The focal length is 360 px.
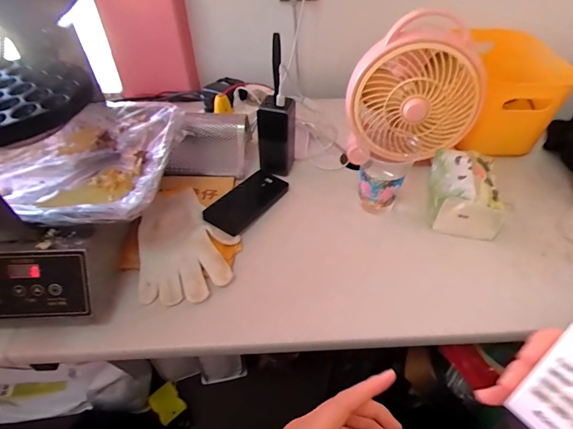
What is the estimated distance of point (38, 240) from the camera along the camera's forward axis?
1.362ft

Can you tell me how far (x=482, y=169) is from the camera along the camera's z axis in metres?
0.544

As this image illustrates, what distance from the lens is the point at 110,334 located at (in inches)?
17.32

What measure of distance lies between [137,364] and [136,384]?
0.076 metres

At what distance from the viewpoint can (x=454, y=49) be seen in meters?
0.529

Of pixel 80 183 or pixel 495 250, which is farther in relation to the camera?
pixel 495 250

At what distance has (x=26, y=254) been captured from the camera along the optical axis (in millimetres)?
405

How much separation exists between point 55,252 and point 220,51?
0.736m

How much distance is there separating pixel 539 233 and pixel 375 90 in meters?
0.329

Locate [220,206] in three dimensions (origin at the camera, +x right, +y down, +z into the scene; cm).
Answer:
(-10.3, -1.3, 56.6)

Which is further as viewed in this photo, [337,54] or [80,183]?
[337,54]

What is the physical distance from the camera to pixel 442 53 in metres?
0.529

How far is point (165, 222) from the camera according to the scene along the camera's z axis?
557 millimetres

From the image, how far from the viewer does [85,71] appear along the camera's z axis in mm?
474

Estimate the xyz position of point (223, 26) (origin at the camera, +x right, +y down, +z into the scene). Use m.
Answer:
(-0.162, -0.485, 0.935)

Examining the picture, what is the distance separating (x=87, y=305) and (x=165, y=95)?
0.498 metres

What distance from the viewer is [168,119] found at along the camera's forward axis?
1.840 ft

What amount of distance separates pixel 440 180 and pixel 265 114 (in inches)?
11.93

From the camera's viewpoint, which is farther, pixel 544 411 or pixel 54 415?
pixel 54 415

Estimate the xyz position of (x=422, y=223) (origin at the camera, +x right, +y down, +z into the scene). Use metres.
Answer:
(0.217, 0.014, 0.578)

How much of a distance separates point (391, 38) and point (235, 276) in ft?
1.344

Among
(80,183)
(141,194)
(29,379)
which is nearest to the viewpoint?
(141,194)

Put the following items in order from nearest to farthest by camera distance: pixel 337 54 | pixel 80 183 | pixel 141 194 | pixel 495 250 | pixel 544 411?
1. pixel 544 411
2. pixel 141 194
3. pixel 80 183
4. pixel 495 250
5. pixel 337 54
